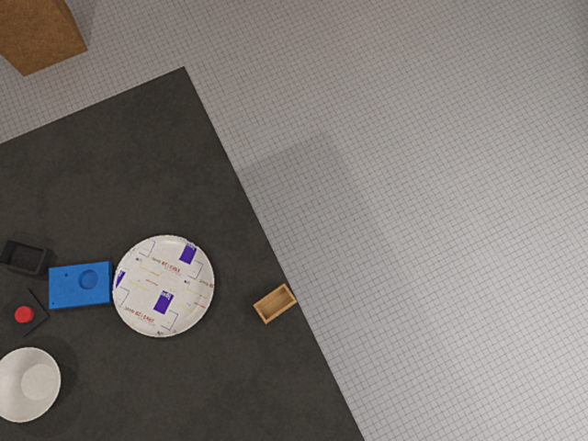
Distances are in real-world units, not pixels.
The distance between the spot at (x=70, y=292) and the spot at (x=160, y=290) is 21 cm.
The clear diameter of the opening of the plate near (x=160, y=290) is 23 cm.
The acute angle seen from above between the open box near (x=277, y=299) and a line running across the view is 35 deg.
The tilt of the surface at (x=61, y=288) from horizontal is 0 deg.
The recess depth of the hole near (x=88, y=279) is 1 cm.
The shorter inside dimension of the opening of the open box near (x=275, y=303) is 4 cm.
